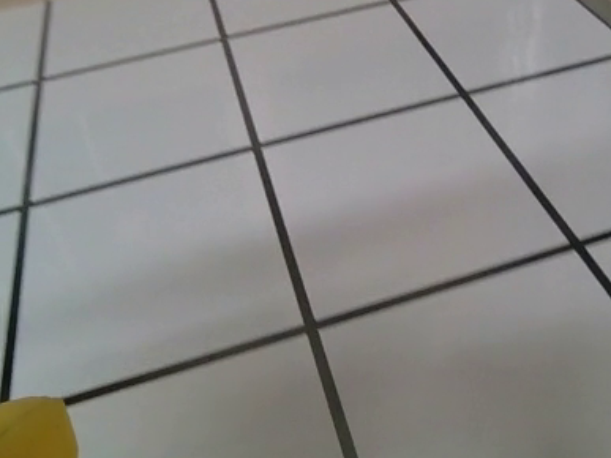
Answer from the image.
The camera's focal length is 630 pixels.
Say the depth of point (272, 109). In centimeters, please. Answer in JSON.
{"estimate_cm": 29.8}
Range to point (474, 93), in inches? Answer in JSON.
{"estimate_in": 11.2}
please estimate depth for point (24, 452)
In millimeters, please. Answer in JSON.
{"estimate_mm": 87}
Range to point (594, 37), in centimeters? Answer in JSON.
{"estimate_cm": 30.6}
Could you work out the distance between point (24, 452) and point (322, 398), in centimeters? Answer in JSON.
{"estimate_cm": 11.7}
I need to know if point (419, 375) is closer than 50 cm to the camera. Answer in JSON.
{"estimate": true}
